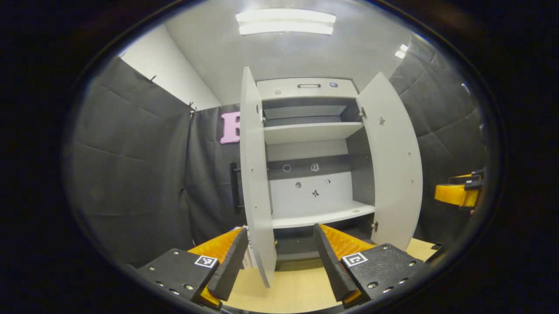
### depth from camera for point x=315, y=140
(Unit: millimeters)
About 860 mm.

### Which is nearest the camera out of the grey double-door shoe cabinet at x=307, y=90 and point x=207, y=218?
The grey double-door shoe cabinet at x=307, y=90.

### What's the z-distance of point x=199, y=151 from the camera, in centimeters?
About 109.8 cm.

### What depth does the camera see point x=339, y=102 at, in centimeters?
About 66.8 cm.

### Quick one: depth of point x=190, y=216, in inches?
About 39.3 in.

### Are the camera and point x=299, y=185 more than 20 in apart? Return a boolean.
True

